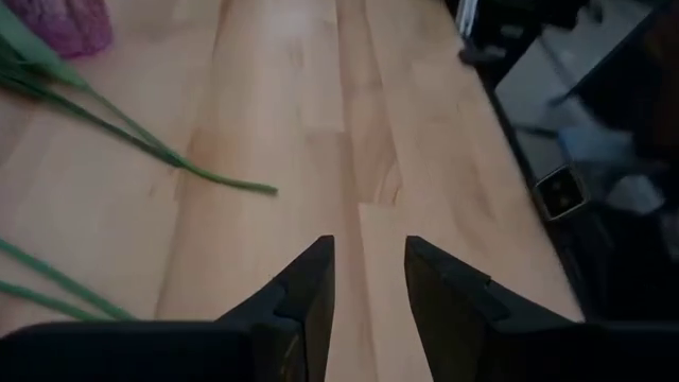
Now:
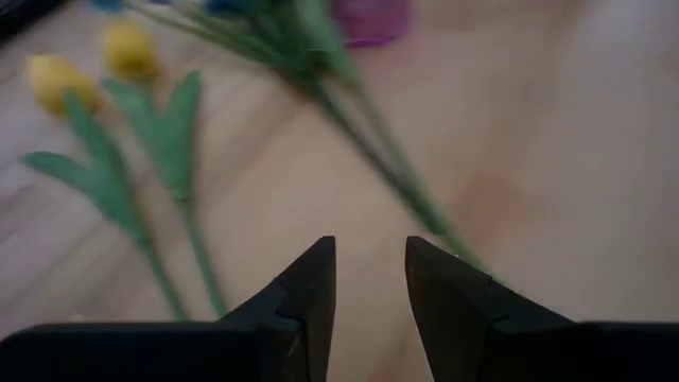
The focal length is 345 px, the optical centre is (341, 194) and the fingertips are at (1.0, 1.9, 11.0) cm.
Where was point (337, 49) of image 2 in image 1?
[53, 60]
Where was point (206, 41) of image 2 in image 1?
out of view
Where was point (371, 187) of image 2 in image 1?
[125, 152]
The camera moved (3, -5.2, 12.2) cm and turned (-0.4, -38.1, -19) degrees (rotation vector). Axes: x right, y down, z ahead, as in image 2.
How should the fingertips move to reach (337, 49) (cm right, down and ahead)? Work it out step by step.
Same point in image 1: (53, 60)
Lens distortion: small, but there's too little parallax to triangulate reliably
Estimated depth ≈ 21.7 cm
Right of the camera = (x − centre x) × depth / focal length = (337 − 341) × 21.7 / 345 = -0.3 cm
Down from the camera = (y − centre y) × depth / focal length = (49 − 194) × 21.7 / 345 = -9.1 cm
From the fingertips = (right, down, depth) − fingertips = (-0.3, -9.1, 21.7) − (1.0, 1.9, 11.0) = (-1.3, -11.0, 10.7) cm
Between the fingers? no
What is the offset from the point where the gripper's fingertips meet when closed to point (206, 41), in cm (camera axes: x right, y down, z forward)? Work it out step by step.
Same point in image 1: out of view, so can't triangulate
Estimated depth ≈ 26.4 cm
Right of the camera ≈ -10.5 cm
Down from the camera ≈ -11.8 cm
From the fingertips = (right, down, depth) − fingertips = (-10.5, -11.8, 26.4) − (1.0, 1.9, 11.0) = (-11.5, -13.7, 15.4) cm
Between the fingers? no
